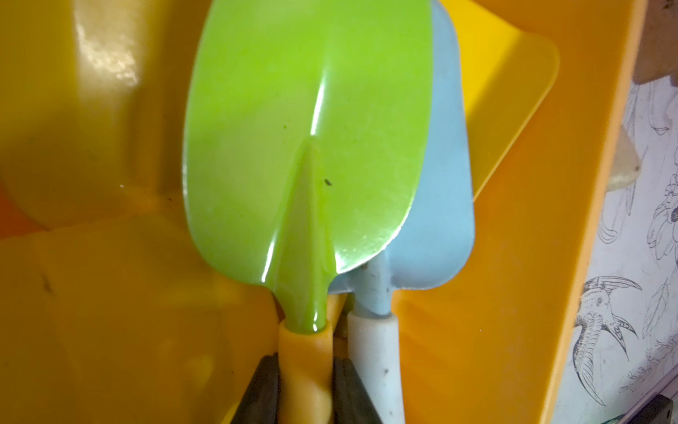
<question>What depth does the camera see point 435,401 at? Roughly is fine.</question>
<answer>118 mm.</answer>
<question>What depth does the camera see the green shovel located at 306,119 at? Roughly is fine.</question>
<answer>68 mm.</answer>
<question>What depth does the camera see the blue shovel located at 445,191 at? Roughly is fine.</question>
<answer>87 mm.</answer>
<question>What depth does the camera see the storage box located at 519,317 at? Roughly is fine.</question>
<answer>95 mm.</answer>
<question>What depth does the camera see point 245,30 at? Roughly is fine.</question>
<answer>60 mm.</answer>
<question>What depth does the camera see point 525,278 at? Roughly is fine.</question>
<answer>94 mm.</answer>
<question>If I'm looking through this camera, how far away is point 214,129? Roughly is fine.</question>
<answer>62 mm.</answer>
